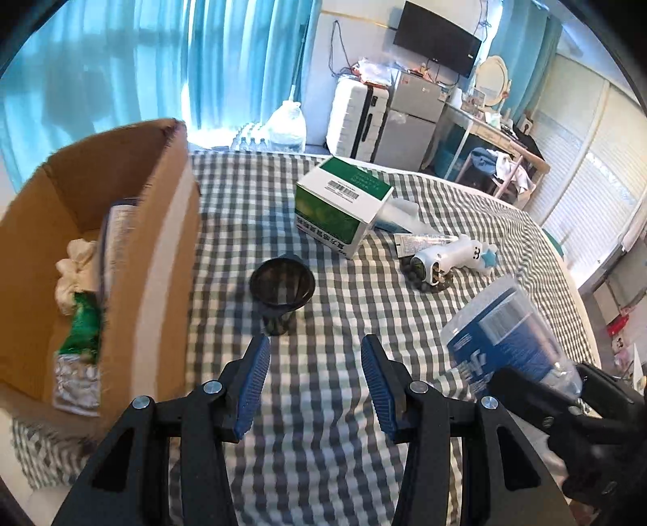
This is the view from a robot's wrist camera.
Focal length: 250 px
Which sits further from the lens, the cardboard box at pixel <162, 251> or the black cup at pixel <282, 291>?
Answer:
the black cup
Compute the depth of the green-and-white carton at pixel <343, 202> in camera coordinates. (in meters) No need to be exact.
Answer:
0.25 meters
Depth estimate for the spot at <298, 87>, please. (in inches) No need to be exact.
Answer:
58 inches
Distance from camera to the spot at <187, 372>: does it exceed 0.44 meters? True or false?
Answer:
false
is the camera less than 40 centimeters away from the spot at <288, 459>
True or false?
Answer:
true
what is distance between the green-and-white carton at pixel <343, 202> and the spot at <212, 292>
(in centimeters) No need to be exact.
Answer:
17 centimeters
